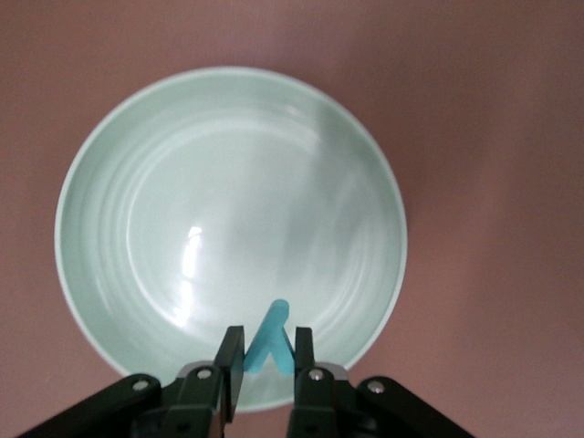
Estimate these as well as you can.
Judging by eye, pixel (x=530, y=264) is 23.7 cm from the camera.
The distance from the camera to pixel (x=118, y=48) is 20.6 cm.
The estimated depth of pixel (x=364, y=101) from the camera is 21.7 cm.
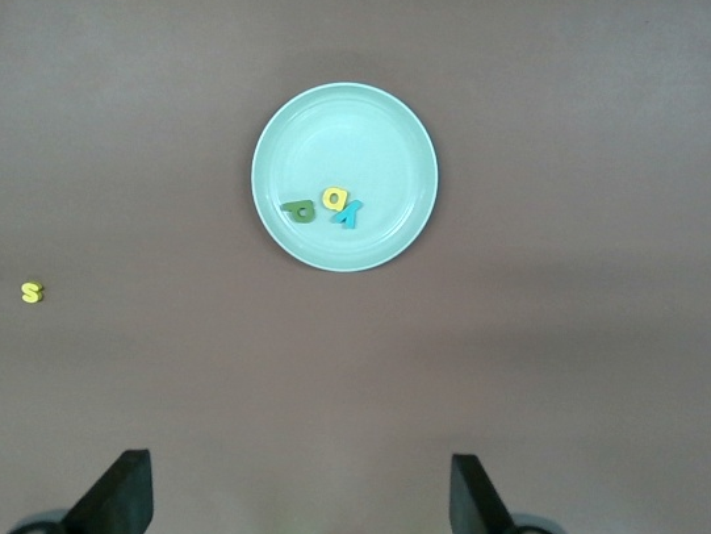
Judging by eye, pixel (x=339, y=13) is 52.6 cm from the camera.
The distance from the camera to pixel (x=342, y=458) is 65.1 cm.
The estimated depth of pixel (x=439, y=528) from the camera is 67.8 cm.
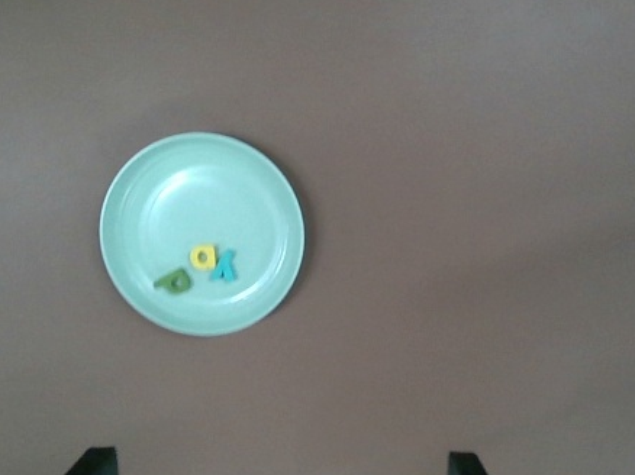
Judging by eye, pixel (x=526, y=223) is 57.3 cm from the camera.
The distance from the camera to pixel (x=521, y=452) is 61.5 cm.
The estimated depth of pixel (x=73, y=141) from the camera is 55.5 cm.
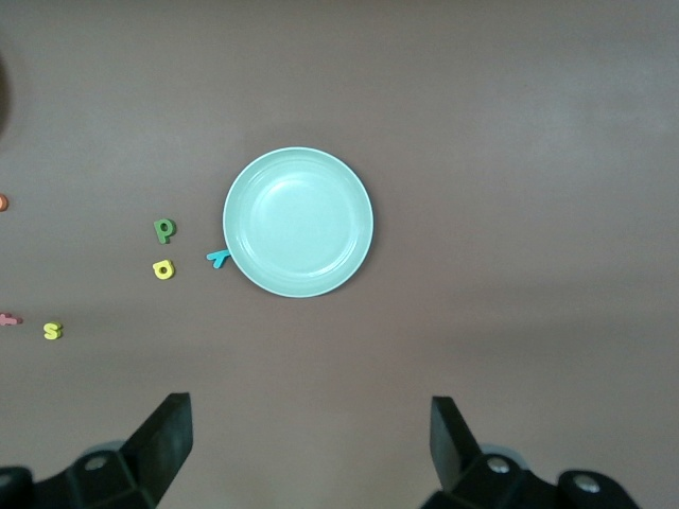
Judging by eye, pixel (x=611, y=347) is 58.2 cm from the camera.
The distance from the camera to pixel (x=575, y=187) is 55.0 cm.
The estimated depth of pixel (x=439, y=65) from the camera is 53.1 cm.
